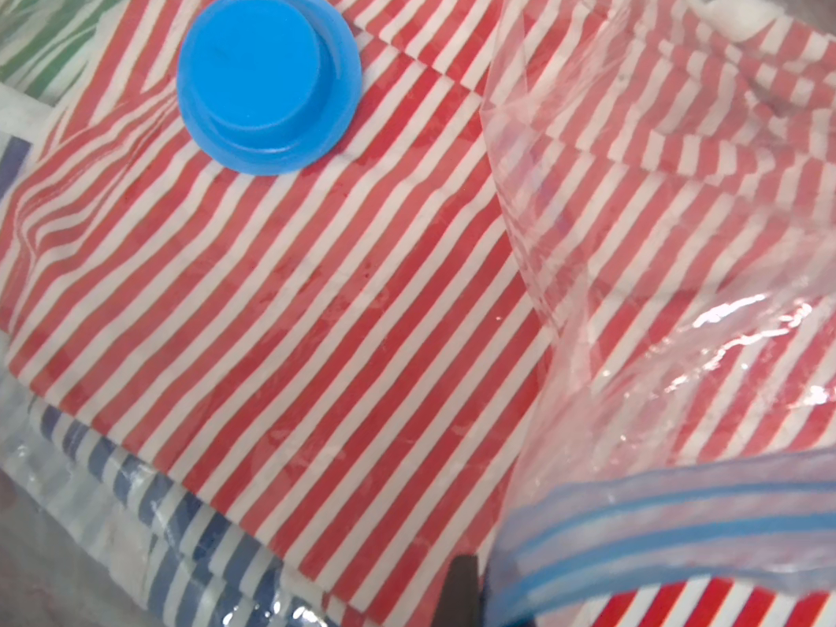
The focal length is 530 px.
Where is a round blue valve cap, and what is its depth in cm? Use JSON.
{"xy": [270, 65], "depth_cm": 14.3}
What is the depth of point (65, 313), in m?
0.151
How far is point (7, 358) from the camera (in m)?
0.152
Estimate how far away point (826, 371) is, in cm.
13.6
